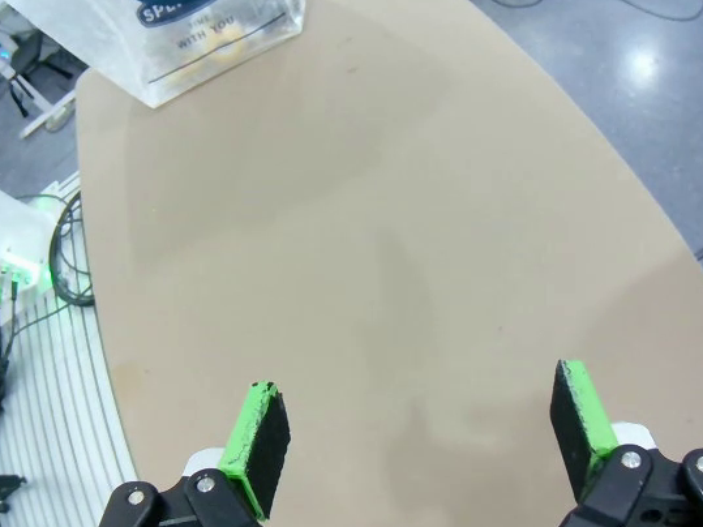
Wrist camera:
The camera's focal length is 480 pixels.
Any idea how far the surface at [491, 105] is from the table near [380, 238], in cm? about 20 centimetres
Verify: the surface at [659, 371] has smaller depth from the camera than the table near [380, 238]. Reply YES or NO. YES
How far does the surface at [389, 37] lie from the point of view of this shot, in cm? about 59 centimetres
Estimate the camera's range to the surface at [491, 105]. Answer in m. about 0.50 metres
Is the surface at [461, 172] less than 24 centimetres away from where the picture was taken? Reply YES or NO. NO
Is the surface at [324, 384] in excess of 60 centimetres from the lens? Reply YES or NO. NO
